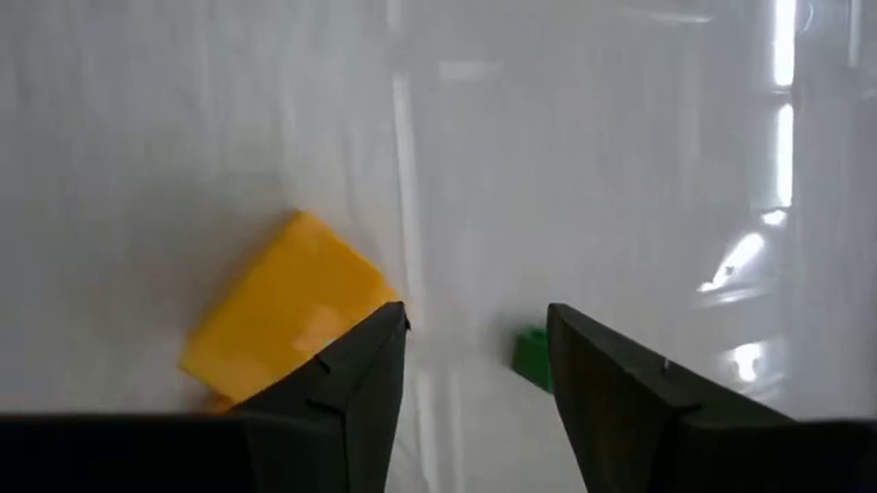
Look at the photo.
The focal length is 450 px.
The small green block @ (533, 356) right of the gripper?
yes
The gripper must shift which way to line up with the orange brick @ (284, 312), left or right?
left
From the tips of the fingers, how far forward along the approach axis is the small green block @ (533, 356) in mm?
89
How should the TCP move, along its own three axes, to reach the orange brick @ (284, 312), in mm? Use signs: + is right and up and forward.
-64, -21, 42
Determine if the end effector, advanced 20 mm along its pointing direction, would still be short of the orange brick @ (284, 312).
yes
